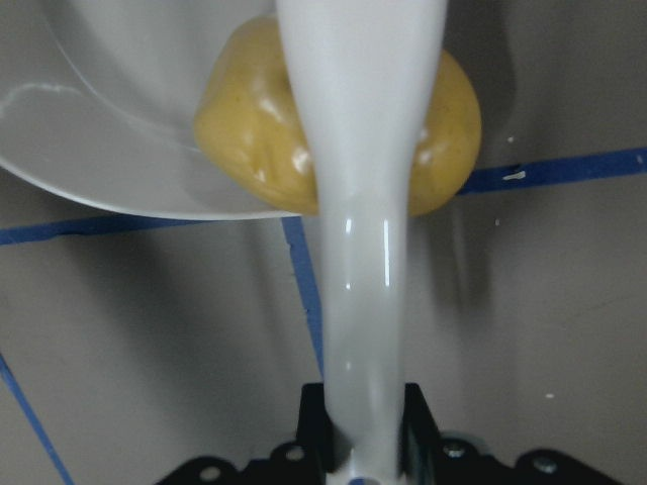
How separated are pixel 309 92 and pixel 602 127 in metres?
0.12

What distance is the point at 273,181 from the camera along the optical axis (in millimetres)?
146

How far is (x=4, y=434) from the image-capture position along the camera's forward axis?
0.36 m

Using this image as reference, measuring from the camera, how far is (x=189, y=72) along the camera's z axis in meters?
0.20

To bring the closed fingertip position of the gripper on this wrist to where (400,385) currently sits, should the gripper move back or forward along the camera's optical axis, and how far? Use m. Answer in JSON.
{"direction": "back", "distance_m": 0.026}

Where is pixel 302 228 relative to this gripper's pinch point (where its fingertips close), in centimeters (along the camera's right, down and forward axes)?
(-2.2, -6.5, 5.8)

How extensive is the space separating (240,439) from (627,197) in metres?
0.25

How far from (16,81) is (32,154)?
0.135ft

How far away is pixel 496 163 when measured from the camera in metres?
0.18

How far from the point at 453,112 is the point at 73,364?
0.28m

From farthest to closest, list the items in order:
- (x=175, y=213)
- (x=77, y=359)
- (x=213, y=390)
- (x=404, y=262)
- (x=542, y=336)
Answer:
(x=77, y=359) > (x=213, y=390) > (x=542, y=336) > (x=175, y=213) > (x=404, y=262)

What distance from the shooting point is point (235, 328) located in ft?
0.83

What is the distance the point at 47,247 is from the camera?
0.27 m

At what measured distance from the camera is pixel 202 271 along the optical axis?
0.24 m

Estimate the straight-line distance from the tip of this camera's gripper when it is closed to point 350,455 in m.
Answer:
0.03

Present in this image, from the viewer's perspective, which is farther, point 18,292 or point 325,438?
point 18,292

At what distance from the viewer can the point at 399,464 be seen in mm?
138

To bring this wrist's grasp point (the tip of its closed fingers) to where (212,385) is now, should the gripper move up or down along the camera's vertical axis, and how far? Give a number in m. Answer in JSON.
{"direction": "down", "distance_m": 0.026}

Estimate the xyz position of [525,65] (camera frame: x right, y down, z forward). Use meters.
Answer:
(0.072, -0.064, 0.168)

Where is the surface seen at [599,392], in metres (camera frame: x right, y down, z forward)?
(0.127, 0.068, 0.215)

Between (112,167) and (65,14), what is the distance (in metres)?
0.07

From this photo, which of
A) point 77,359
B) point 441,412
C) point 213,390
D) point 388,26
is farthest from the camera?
point 77,359

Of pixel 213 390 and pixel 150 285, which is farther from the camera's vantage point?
pixel 213 390

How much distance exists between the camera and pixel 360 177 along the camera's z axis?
11.9cm

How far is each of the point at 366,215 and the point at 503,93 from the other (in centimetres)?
9.0

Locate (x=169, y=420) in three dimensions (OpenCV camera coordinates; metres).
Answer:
(-0.100, 0.114, 0.302)

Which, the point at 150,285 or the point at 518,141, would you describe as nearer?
the point at 518,141
